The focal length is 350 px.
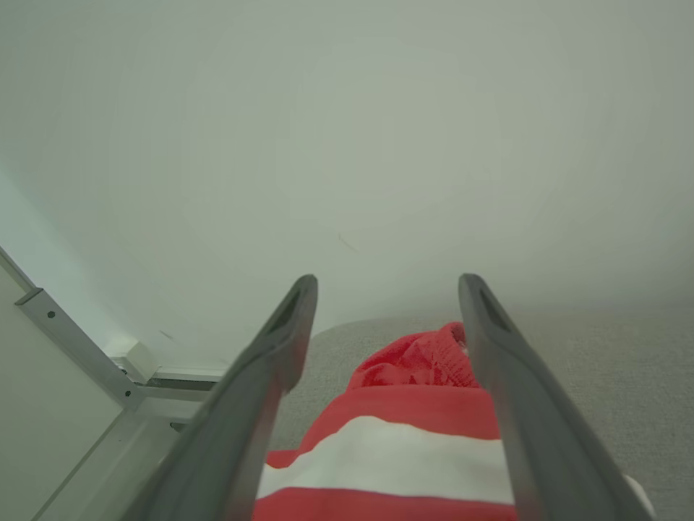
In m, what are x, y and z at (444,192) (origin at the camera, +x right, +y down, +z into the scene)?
(0.120, -0.082, 0.419)

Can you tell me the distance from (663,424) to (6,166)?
92.1 cm

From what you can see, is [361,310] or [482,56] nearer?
[482,56]

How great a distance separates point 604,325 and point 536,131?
0.210m

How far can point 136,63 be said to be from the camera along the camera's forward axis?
460 millimetres

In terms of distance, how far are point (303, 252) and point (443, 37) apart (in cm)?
32.2

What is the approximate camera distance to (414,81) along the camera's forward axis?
37.4 centimetres

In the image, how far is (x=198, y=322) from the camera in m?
0.678

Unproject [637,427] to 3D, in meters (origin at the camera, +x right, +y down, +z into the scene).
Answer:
(0.193, 0.111, 0.204)

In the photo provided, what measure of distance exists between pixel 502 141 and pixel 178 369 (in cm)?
76.1

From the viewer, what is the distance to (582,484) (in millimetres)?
49

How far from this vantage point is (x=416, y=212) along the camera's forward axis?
44.3cm

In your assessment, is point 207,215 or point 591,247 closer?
point 591,247

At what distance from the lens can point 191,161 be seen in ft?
1.666

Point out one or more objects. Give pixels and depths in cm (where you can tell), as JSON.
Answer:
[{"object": "pale wall", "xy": [426, 145], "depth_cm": 39.9}, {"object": "garment", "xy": [412, 412]}]

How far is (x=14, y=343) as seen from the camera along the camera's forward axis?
0.634 meters

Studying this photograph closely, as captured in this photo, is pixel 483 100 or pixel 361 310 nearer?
pixel 483 100

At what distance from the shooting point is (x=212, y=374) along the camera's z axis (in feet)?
2.483
